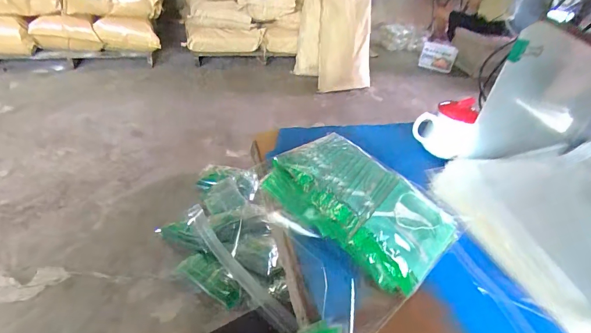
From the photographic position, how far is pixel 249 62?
239.5cm

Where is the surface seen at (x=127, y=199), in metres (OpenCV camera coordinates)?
(-0.707, 0.141, 1.488)

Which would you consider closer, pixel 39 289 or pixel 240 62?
pixel 39 289

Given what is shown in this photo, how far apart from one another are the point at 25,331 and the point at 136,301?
0.315m

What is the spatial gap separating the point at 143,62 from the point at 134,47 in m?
0.119

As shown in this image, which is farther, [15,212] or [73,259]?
[15,212]

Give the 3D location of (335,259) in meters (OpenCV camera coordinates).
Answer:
(0.051, 0.119, 0.455)

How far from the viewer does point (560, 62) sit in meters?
0.595

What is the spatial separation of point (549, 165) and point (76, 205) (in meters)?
1.590

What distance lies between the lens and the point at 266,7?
6.741 feet

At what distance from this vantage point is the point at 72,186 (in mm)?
1519

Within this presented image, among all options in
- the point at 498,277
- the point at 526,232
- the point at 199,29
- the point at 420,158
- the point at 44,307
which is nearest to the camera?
the point at 498,277

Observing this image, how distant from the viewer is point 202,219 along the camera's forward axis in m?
1.295

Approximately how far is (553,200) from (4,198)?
1.903 metres

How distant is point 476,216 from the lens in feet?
1.766

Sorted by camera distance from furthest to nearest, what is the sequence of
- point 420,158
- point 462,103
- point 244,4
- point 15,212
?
point 244,4, point 15,212, point 420,158, point 462,103

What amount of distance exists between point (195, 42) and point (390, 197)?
2.380 metres

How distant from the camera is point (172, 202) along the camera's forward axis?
1.472m

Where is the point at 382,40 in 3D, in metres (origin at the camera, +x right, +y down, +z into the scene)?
(0.642, -0.929, 2.606)

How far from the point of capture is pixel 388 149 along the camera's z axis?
72.6cm

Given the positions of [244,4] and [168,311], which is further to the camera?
[244,4]

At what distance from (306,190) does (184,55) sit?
2409 mm

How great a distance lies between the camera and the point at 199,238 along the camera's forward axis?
1.295 meters
